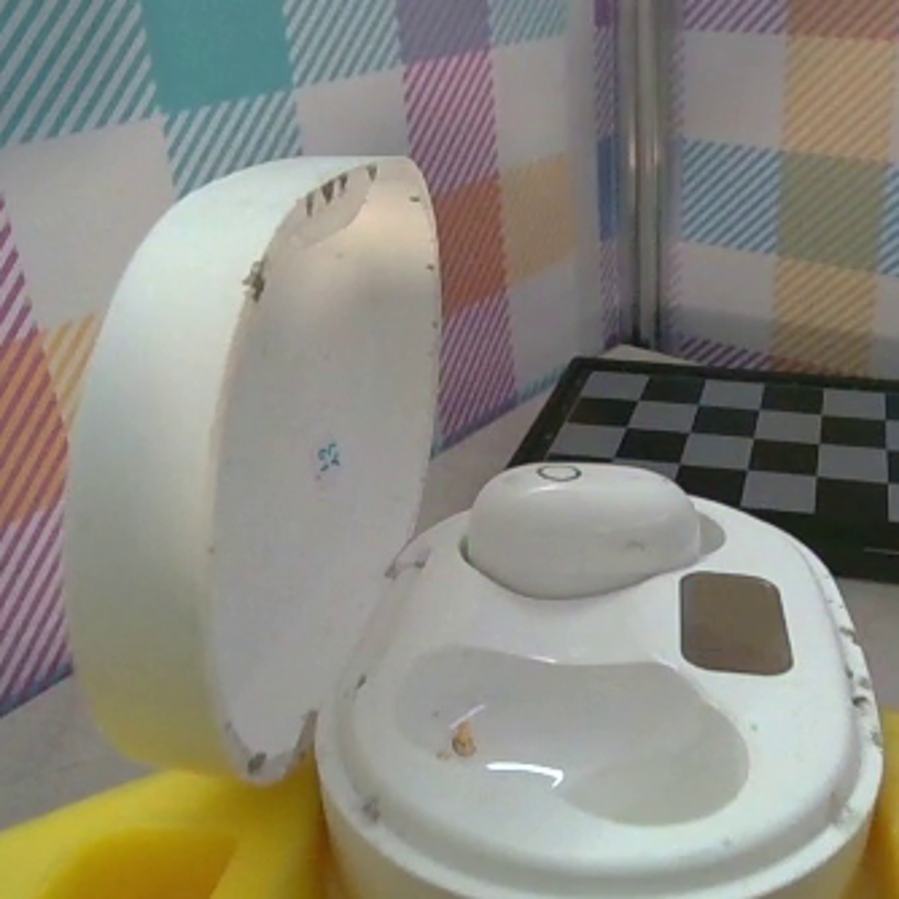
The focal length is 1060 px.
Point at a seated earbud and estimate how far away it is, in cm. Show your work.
Location: (580, 526)
Edges: (464, 531), (698, 531)
Size in pixels = 698 - 464 = 234 px
Real size: about 2.0 cm
Distance from the camera = focal length * real size / size in pixels = 1060 * 2.0 / 234 = 9.1 cm
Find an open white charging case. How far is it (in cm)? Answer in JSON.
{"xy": [580, 800], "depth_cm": 6.4}
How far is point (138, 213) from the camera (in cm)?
53.8
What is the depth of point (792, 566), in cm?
9.0
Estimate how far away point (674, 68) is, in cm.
86.7
